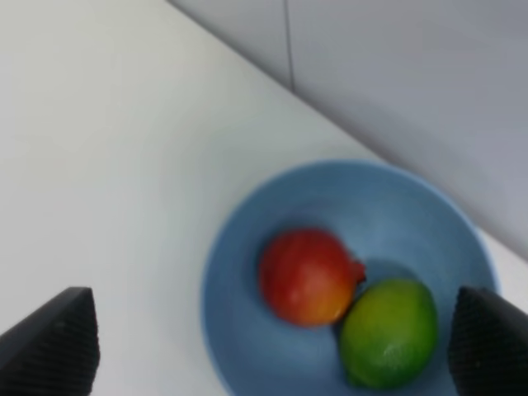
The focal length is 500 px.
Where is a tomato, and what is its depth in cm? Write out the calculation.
Pixel: (307, 276)
Edges: (262, 251), (351, 300)
Span in pixels = √((351 - 262)² + (300 - 251)²) = 102 px
Actual span ≈ 8.0 cm
Depth = focal length × actual span / span in pixels = 500 × 8.0 / 102 = 39.2 cm
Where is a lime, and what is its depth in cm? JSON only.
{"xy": [387, 332], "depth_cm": 35.6}
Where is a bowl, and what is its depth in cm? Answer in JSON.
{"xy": [247, 272], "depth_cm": 41.6}
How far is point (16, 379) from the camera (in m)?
0.080
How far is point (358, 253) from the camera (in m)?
0.418
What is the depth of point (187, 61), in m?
0.553
